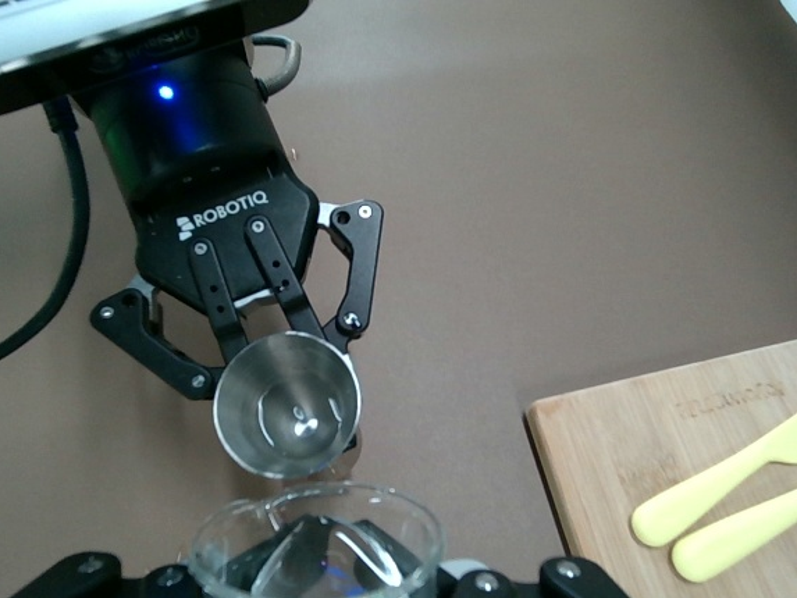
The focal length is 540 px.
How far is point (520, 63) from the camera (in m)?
0.444
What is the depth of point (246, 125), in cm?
19.4
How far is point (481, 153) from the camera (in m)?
0.409
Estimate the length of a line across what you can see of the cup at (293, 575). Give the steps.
Real span ≈ 4.7 cm
Edges: (194, 575), (434, 575)
Span in pixels = 434 − 194 = 240 px
